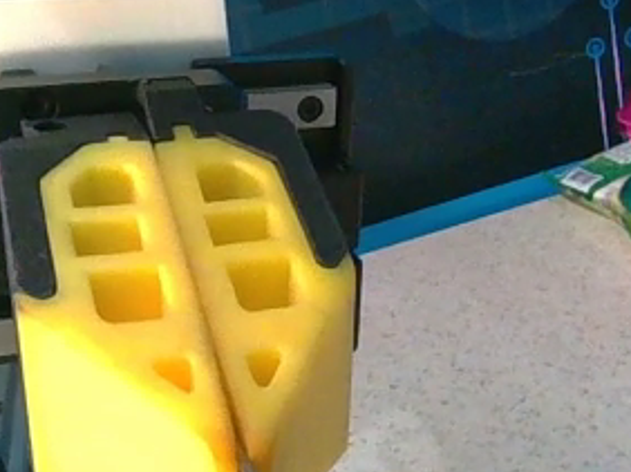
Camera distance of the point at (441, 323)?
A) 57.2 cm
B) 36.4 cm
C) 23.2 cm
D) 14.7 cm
A
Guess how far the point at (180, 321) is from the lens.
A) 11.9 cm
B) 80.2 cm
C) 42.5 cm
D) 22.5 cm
A
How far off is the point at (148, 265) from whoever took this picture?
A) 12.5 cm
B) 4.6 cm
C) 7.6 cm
A
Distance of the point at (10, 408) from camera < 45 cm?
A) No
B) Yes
A
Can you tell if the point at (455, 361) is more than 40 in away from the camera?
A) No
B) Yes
A
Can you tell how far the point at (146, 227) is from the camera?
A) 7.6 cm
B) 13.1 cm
B
